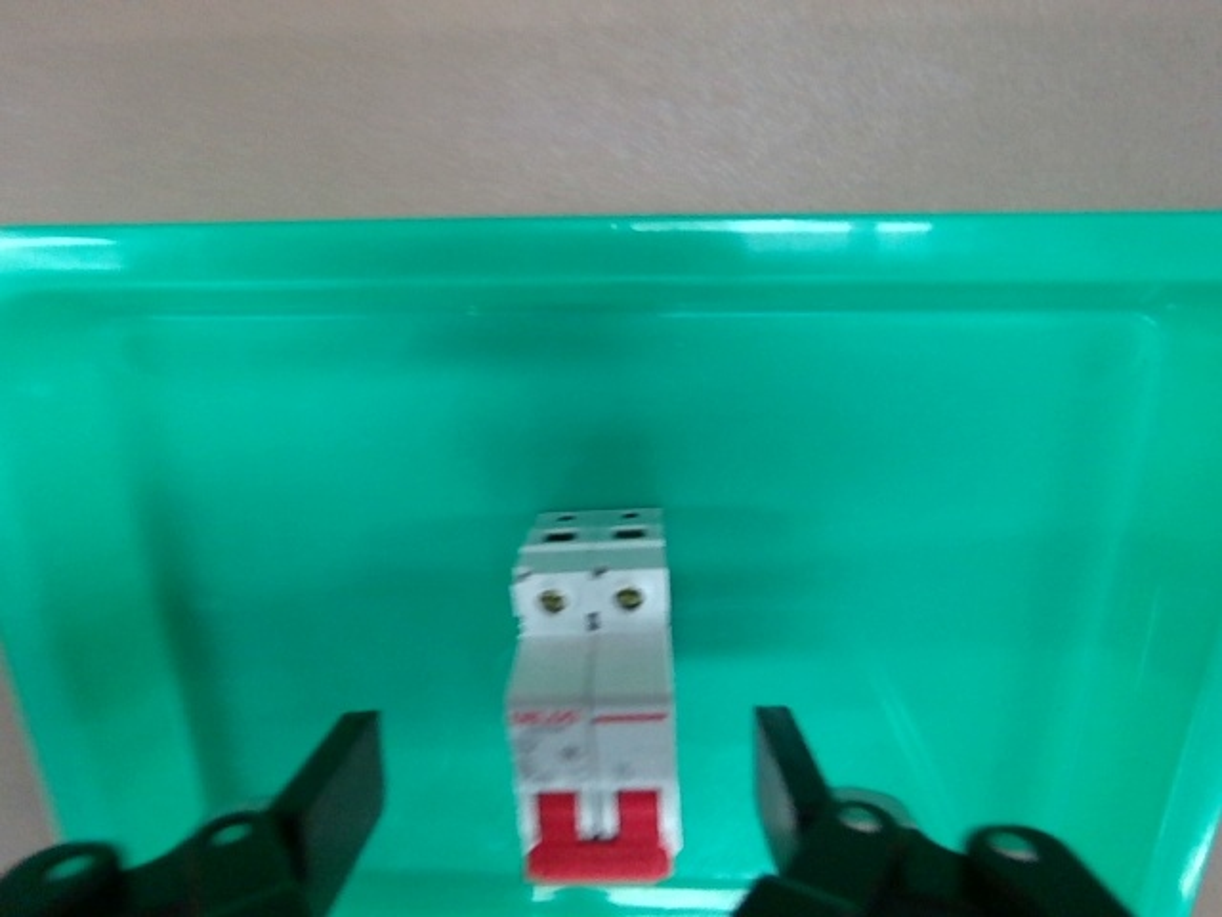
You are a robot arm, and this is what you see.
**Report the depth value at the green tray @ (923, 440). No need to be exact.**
20 centimeters

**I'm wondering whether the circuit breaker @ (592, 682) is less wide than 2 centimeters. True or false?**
false

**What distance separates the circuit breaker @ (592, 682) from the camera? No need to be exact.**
16 centimeters

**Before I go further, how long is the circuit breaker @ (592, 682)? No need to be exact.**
9 centimeters

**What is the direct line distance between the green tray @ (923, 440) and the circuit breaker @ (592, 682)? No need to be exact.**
11 centimeters

